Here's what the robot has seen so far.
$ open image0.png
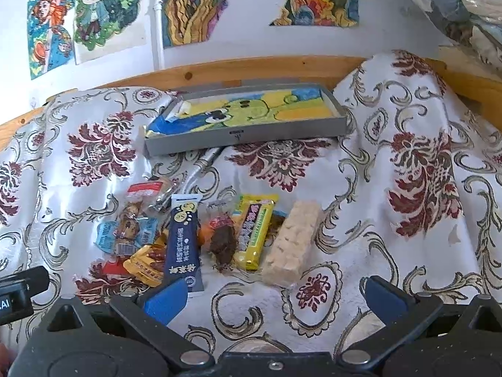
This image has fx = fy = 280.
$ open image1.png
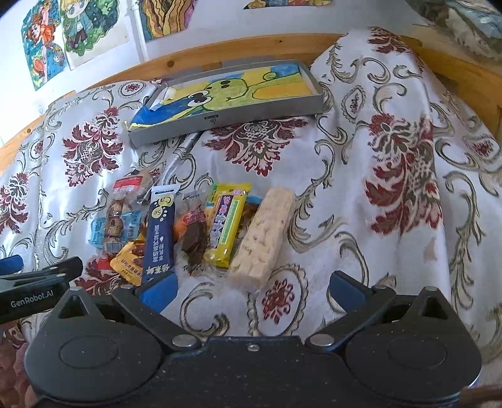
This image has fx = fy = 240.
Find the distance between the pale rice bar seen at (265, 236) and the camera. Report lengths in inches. 9.3 in.
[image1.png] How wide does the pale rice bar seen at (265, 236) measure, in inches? 1.6 in.
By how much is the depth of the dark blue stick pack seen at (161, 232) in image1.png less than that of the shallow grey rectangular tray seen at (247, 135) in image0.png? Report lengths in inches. 6.6 in.
